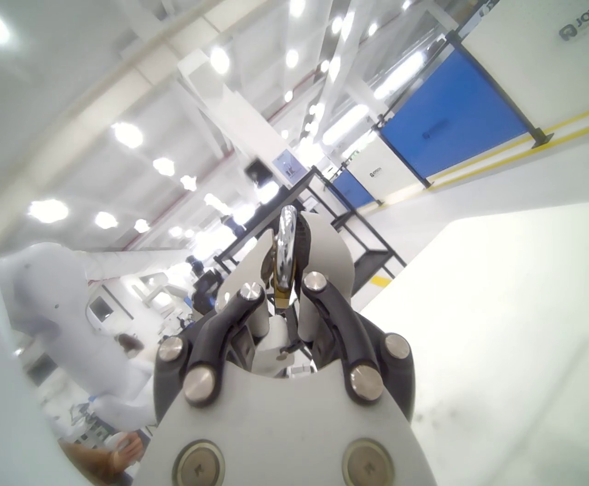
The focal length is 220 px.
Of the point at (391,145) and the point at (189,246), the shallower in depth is the point at (391,145).
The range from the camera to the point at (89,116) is 7.0 ft.
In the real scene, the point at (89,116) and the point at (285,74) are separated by 9.7 ft, point to point.
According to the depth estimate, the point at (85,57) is 6.0 ft from the camera.
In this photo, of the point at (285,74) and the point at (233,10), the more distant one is the point at (285,74).
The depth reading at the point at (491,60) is 5.0 ft.
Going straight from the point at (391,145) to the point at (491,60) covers 4.7 ft.
